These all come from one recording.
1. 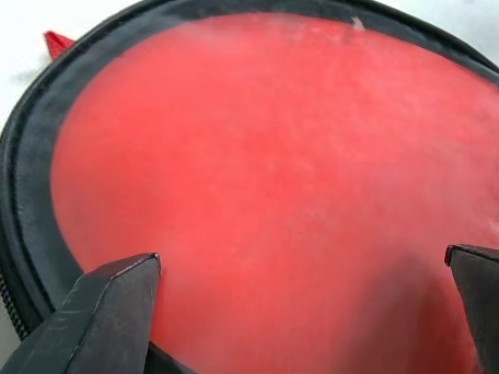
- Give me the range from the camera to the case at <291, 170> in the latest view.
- 0.129 m.
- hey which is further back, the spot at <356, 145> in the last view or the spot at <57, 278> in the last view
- The spot at <356, 145> in the last view.
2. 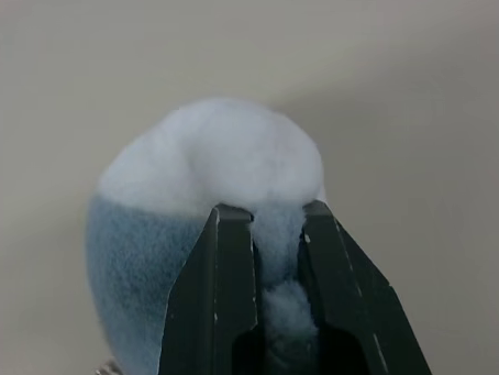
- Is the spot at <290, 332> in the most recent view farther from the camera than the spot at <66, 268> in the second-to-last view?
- Nope.
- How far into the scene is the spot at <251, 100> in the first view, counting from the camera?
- 0.144 m.
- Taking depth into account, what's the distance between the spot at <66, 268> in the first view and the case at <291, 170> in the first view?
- 0.067 m.
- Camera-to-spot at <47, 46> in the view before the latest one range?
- 0.167 m.
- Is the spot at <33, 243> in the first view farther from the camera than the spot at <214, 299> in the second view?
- Yep.
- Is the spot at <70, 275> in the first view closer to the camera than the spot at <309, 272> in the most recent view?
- Nope.
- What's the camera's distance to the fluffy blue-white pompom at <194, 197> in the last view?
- 0.094 m.
